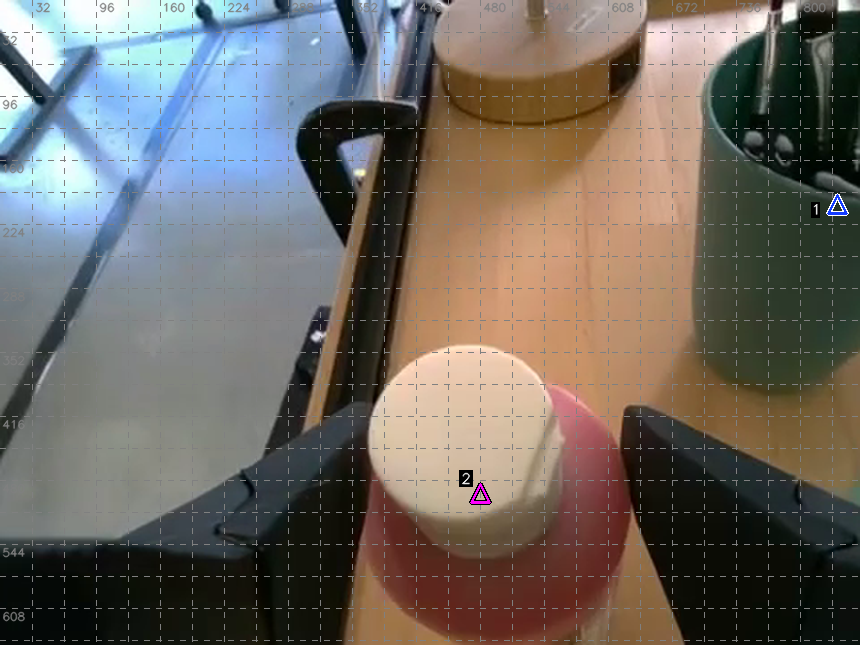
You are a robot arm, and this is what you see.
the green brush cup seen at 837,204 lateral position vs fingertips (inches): 3.4 to the right
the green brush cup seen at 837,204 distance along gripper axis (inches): 1.9
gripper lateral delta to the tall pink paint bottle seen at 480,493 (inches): 0.2 to the left
